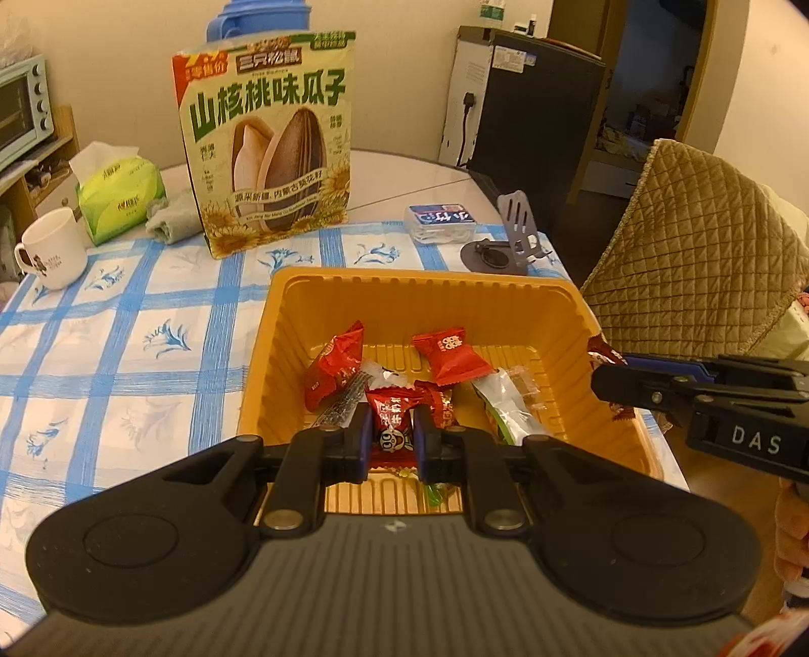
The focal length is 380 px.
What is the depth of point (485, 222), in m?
0.532
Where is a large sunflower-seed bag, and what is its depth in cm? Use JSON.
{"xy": [265, 103], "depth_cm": 32.4}
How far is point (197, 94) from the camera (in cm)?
27.0
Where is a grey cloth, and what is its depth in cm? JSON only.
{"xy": [175, 222], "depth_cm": 40.6}
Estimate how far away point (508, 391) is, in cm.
28.4
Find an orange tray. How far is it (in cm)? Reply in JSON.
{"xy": [537, 325], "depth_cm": 34.3}
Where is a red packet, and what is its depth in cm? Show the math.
Location: (329, 373)
Edge pixels: (305, 405), (363, 329)
Span in pixels = sqrt((363 - 305)^2 + (405 - 329)^2) = 96 px
Actual span: about 7.4 cm
Distance from the camera = focal length * actual span / span in pixels = 380 * 7.4 / 96 = 29.3 cm
